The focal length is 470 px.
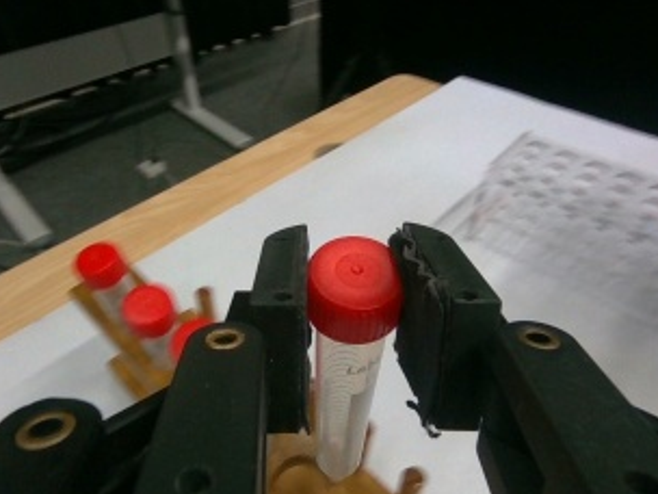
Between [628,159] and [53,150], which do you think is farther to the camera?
[53,150]

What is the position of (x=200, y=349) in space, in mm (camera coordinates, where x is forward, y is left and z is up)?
(67, 19, -15)

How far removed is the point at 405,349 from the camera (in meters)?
0.09

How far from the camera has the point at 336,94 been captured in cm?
162.4

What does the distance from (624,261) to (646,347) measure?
62mm

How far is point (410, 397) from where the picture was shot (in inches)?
11.97

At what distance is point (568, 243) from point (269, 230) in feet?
0.80

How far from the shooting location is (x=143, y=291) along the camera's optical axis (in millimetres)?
188

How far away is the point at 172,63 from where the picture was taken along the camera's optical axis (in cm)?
220.8

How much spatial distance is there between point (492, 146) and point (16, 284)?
498mm

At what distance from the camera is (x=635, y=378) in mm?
318

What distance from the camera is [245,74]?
7.106 feet

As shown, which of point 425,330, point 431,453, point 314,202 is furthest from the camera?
point 314,202

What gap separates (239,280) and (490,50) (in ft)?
3.57

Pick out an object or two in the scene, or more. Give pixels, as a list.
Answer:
- clear plastic multi-well tray (609,222)

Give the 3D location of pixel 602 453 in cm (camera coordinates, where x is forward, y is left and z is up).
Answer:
(5.0, -2.9, -2.2)

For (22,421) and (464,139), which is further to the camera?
(464,139)

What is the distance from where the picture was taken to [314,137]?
586 millimetres
